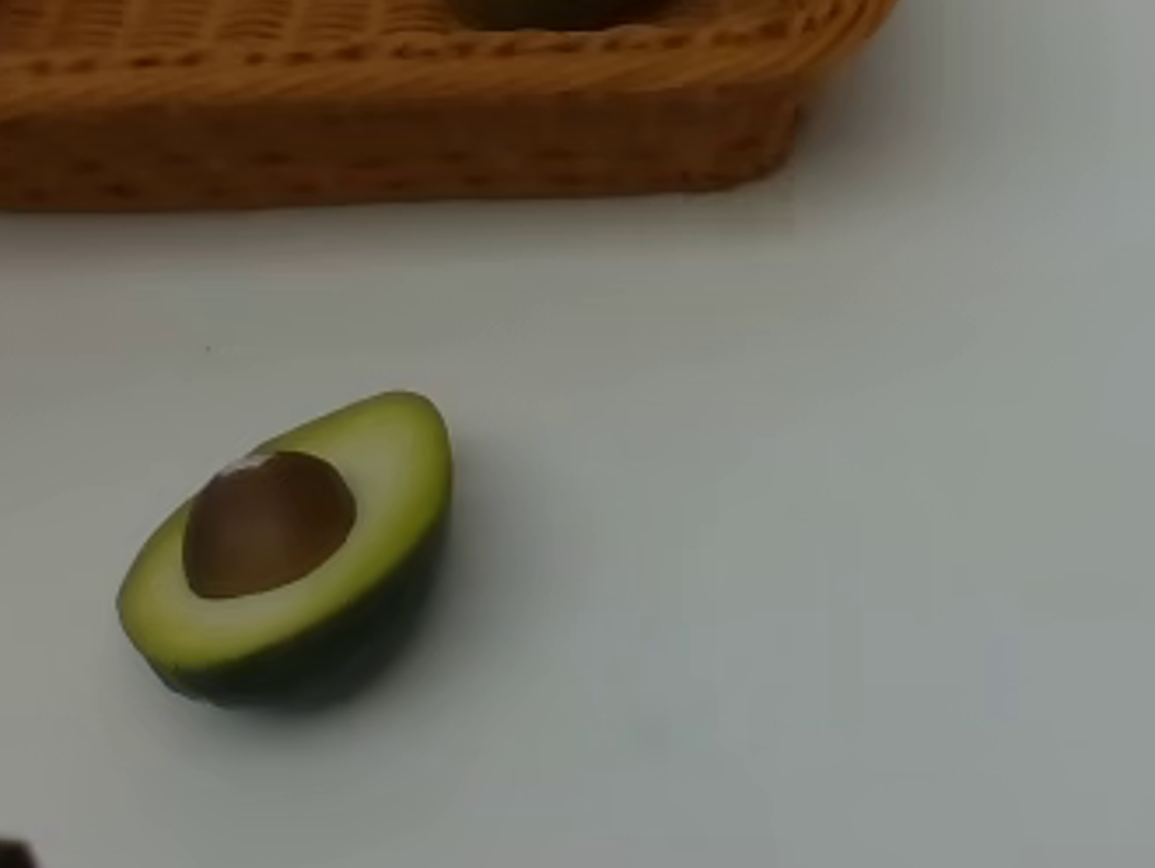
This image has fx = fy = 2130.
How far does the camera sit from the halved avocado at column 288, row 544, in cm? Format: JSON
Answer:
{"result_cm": 43.8}
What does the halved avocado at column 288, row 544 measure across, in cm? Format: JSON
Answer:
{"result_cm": 5.4}
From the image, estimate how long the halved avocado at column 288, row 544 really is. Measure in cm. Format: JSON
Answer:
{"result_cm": 7.8}
